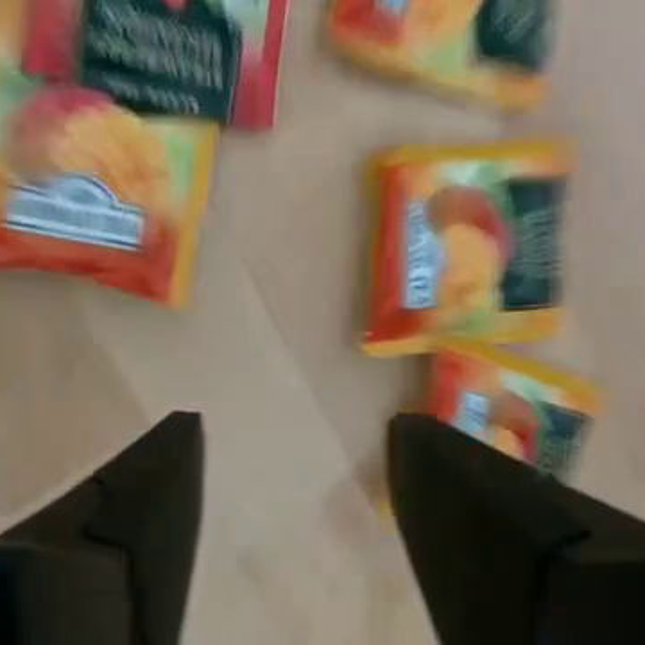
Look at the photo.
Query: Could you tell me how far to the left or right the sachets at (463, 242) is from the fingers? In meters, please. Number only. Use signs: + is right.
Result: 0.059
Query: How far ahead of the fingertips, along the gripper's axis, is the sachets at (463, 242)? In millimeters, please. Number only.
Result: 82
